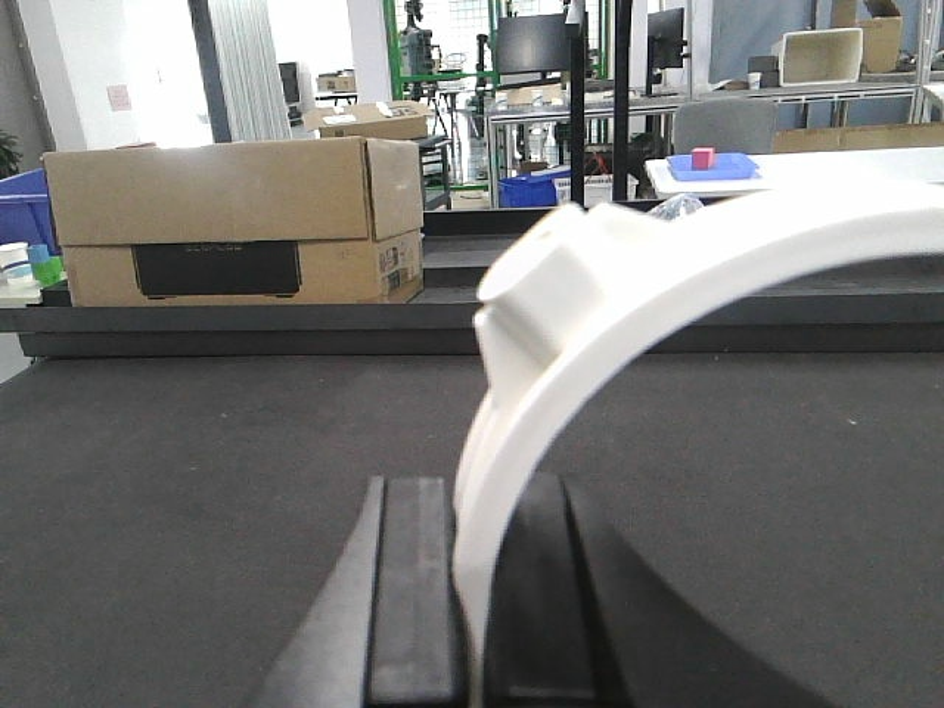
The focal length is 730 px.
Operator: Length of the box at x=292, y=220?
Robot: 0.51 metres
